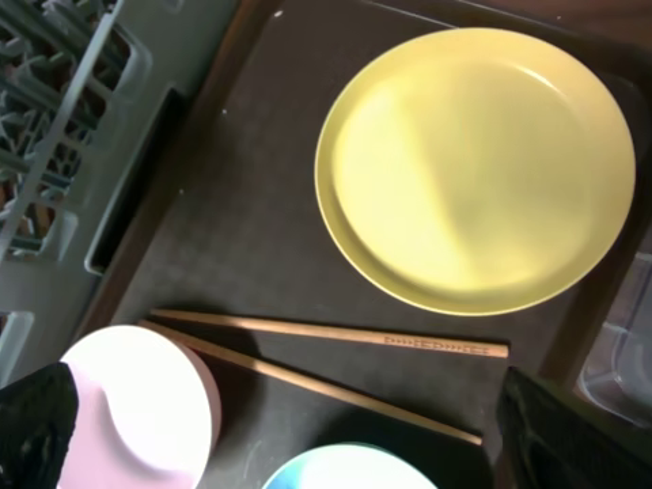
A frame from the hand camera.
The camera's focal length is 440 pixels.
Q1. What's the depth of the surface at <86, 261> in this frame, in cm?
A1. 29.6 centimeters.

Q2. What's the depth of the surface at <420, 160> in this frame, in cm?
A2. 30.6 centimeters.

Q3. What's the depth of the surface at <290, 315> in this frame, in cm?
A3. 30.4 centimeters.

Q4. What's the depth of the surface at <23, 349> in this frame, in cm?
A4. 27.1 centimeters.

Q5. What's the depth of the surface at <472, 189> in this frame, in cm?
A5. 29.9 centimeters.

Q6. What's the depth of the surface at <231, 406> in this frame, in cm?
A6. 29.9 centimeters.

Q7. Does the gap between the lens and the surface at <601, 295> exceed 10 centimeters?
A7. Yep.

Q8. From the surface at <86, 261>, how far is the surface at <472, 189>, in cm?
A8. 26.8 centimeters.

